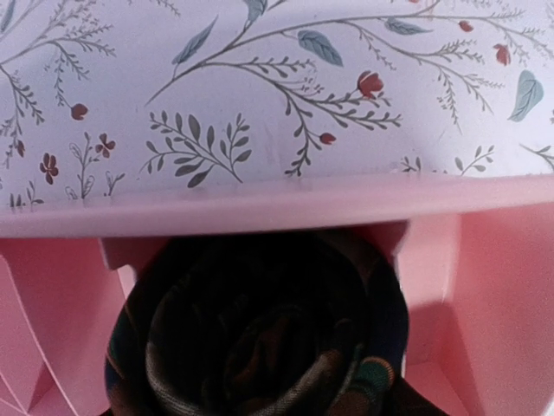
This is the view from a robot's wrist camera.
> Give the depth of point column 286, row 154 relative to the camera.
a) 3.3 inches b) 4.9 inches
b
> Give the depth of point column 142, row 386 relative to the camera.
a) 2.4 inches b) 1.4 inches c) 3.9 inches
a
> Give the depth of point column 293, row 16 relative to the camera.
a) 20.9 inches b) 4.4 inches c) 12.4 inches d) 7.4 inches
b
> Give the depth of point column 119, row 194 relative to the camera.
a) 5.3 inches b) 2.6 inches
a
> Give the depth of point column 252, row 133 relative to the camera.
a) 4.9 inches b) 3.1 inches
a
